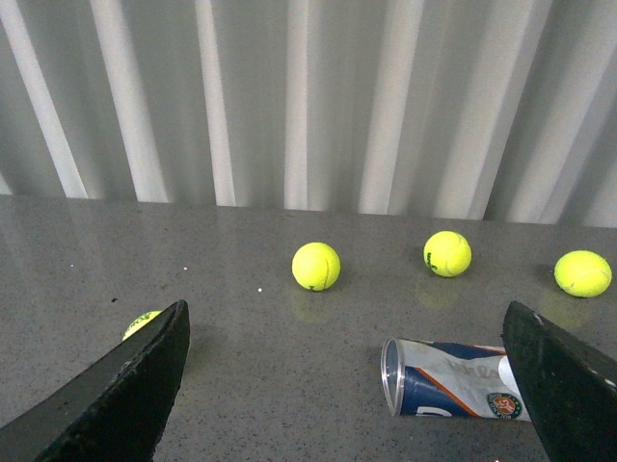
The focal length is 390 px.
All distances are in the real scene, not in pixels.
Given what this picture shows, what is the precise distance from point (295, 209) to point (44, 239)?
1.431ft

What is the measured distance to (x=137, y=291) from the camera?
1.735ft

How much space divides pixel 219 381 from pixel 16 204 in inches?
23.60

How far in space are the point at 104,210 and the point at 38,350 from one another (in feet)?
1.144

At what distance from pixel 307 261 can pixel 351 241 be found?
0.170 meters

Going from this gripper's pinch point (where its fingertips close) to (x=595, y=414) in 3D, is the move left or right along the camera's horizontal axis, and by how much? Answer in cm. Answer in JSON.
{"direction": "right", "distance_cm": 4.5}

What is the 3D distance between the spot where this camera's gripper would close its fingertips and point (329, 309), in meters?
0.423

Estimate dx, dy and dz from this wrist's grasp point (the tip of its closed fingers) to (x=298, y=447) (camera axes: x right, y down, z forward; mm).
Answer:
(-18, 172, 250)

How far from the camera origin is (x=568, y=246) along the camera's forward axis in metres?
0.695

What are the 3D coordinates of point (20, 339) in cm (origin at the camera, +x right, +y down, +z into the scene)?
(-33.5, 12.0, 44.4)

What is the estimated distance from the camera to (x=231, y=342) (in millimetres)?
456

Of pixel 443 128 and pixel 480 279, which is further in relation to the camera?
pixel 443 128

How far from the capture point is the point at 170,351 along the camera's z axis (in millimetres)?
87

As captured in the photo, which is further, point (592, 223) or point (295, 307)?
point (592, 223)

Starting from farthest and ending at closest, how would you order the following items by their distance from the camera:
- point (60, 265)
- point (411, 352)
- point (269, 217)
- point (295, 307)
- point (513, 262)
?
point (269, 217) > point (513, 262) > point (60, 265) > point (295, 307) > point (411, 352)

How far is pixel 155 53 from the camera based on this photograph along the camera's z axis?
0.627 metres

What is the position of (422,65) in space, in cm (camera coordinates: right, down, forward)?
(18.5, -27.6, 61.7)

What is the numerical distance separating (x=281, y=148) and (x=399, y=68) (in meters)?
0.243

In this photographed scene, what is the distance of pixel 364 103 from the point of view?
66.0 centimetres

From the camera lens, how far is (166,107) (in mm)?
681

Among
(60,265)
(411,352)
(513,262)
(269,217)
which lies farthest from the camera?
(269,217)

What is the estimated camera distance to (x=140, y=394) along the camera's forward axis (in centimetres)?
7.6

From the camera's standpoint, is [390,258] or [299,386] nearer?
[299,386]

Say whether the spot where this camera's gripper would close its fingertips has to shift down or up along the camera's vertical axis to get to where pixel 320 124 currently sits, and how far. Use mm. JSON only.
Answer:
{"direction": "up", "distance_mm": 216}

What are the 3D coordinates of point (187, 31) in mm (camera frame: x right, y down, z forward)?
(-191, -326, 606)

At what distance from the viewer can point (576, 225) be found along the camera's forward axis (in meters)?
0.763

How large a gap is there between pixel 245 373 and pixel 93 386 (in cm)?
37.3
